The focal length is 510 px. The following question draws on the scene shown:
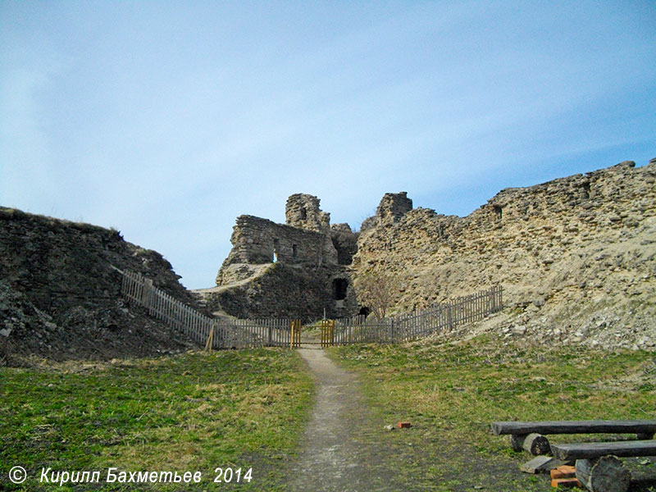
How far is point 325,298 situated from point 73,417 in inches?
993

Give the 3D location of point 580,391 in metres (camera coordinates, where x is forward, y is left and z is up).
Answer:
(9.13, -4.51, -2.60)

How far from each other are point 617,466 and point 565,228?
51.2 feet

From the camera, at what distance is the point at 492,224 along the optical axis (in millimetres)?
22734

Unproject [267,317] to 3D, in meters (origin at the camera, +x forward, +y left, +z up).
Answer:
(27.69, 3.27, -3.89)

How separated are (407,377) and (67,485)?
8.51 metres

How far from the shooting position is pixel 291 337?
2088 cm

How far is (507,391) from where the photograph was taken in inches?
379

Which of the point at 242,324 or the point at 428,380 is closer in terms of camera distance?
the point at 428,380

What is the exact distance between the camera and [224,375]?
12.8 meters

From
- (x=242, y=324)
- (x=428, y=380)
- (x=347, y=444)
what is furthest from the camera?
(x=242, y=324)

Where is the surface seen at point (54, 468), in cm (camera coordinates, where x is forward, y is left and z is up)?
(557, 298, -243)

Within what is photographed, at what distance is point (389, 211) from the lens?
3108 centimetres

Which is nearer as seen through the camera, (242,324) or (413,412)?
(413,412)

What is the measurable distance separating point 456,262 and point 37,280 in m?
17.3

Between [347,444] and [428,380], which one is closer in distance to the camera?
[347,444]

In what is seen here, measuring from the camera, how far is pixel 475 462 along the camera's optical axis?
19.9ft

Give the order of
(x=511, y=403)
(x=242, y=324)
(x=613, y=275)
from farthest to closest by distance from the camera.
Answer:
(x=242, y=324), (x=613, y=275), (x=511, y=403)

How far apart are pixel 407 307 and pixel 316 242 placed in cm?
948

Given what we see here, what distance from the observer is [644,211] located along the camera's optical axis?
653 inches

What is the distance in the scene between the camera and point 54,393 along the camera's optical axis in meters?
8.72

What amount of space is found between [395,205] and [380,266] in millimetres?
4051

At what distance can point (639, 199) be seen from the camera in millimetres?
16859
